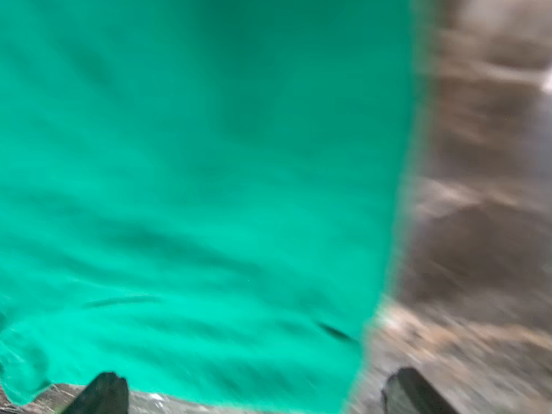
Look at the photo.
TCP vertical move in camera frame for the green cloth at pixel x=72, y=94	up
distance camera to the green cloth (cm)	9
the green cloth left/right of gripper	left
